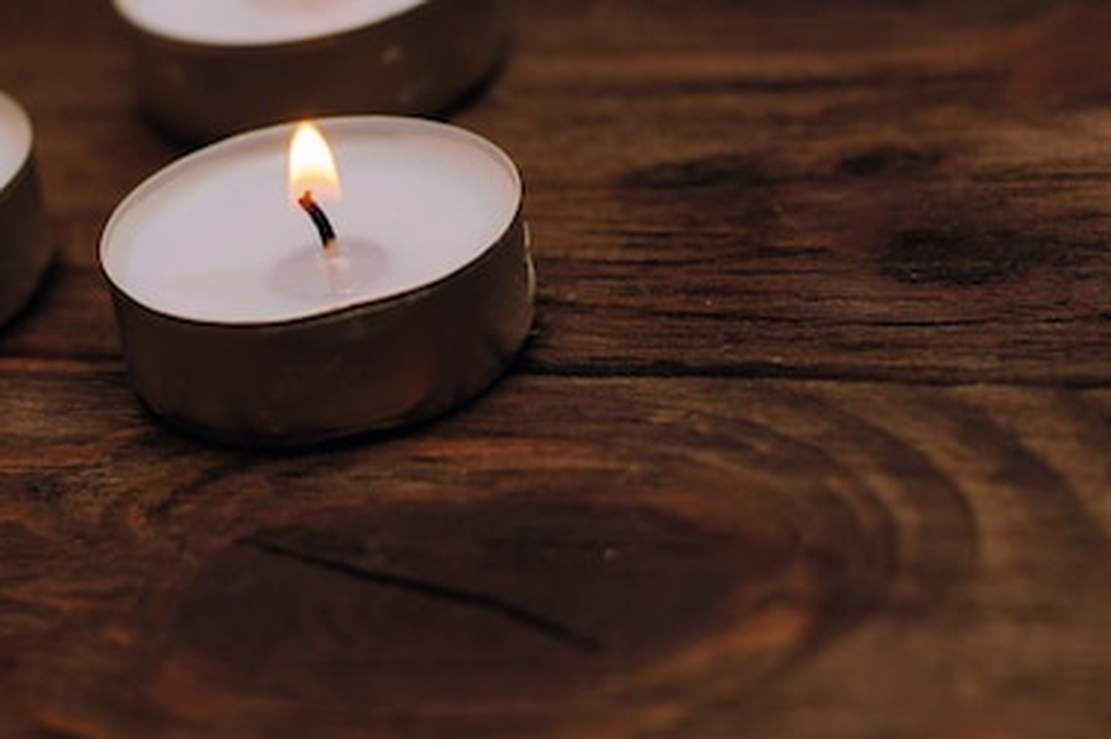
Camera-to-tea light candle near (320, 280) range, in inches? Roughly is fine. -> Its depth is about 12 inches.
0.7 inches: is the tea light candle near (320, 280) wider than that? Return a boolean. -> True
